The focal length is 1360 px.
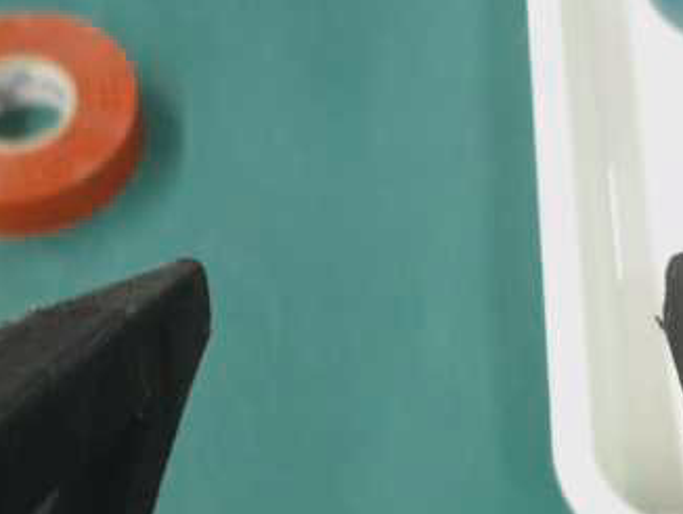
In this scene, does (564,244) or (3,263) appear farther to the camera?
(3,263)

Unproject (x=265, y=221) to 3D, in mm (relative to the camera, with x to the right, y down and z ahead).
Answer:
(-23, -11, 423)

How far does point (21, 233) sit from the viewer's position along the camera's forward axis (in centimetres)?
42.1

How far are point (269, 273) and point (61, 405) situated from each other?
0.299 meters

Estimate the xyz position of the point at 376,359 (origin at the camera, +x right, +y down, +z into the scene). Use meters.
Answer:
(0.010, 0.030, 0.396)

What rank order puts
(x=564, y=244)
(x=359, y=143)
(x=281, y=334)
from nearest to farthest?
(x=564, y=244), (x=281, y=334), (x=359, y=143)

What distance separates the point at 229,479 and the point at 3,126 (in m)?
0.141

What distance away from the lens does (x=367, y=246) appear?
16.41 inches

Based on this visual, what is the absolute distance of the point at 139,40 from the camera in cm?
46.3

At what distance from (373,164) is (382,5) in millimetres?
68

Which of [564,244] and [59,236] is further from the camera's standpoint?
[59,236]

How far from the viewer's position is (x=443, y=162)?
0.433 meters

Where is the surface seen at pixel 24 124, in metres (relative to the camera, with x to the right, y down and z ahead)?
(-0.100, -0.042, 0.440)

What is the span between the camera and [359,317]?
404 mm

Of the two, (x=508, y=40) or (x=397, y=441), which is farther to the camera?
(x=508, y=40)

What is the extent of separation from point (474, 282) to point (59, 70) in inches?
5.75

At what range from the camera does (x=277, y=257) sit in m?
0.416

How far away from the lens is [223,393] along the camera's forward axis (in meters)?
0.392

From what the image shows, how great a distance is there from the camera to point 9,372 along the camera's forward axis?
0.113m

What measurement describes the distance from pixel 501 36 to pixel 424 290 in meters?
0.105

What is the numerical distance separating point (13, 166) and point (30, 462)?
318 mm

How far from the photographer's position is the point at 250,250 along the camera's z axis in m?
0.417

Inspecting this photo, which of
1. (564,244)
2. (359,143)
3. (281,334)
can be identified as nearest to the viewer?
(564,244)
